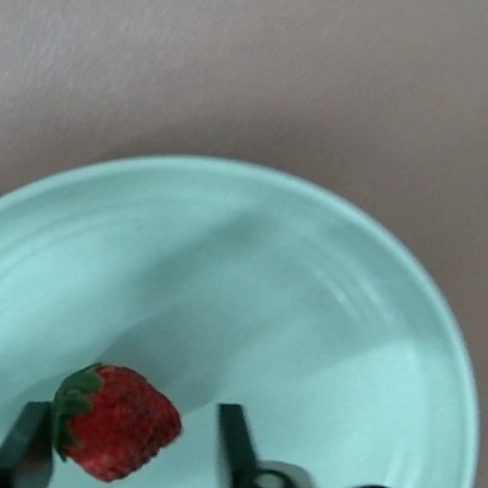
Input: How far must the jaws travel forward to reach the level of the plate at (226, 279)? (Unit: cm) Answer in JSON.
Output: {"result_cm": 1.3}
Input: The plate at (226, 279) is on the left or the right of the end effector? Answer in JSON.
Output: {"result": "right"}
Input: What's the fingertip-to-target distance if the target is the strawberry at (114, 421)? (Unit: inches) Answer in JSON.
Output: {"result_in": 0.6}
